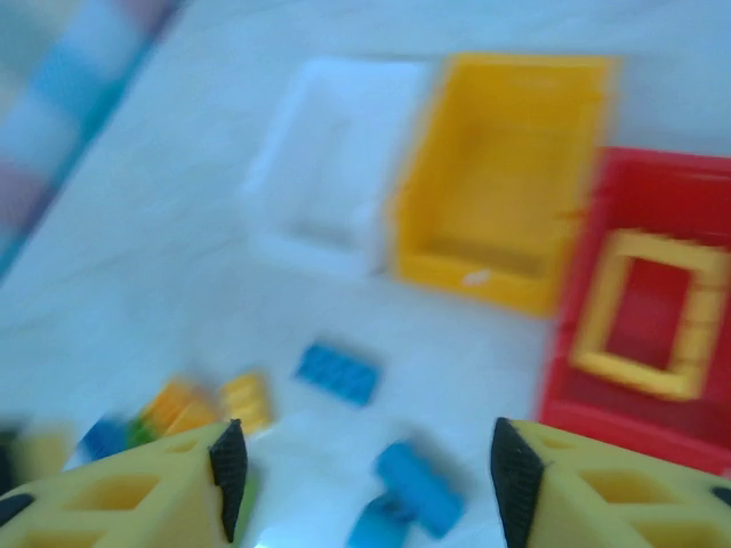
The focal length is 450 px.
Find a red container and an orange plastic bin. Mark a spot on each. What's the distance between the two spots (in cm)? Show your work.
Red container: at (658, 193), depth ≈ 28.9 cm
Orange plastic bin: at (500, 171), depth ≈ 38.4 cm
Offset in the image plane ≈ 8.1 cm
Depth offset = 38.4 - 28.9 = 9.5 cm
Straight-line distance = √(offset in the image plane² + depth offset²) = √(8.1² + 9.5²) = 12.5 cm
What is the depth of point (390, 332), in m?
0.374
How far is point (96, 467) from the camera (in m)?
0.070
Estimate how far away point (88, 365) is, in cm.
47.6
